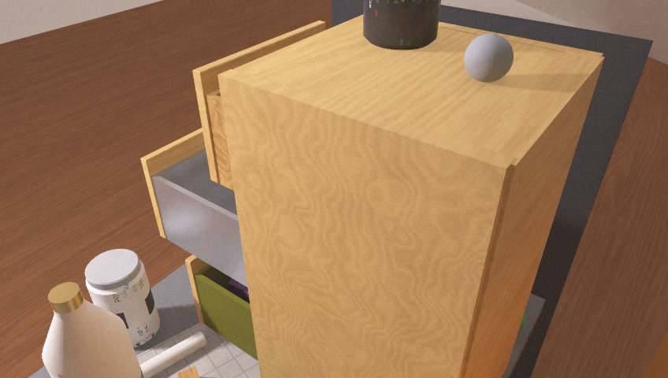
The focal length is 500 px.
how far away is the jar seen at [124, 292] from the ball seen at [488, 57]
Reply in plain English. I get 628 mm.
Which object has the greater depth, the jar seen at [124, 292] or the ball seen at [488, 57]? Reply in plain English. The jar is the farther one.
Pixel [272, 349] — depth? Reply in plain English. Approximately 682 mm.
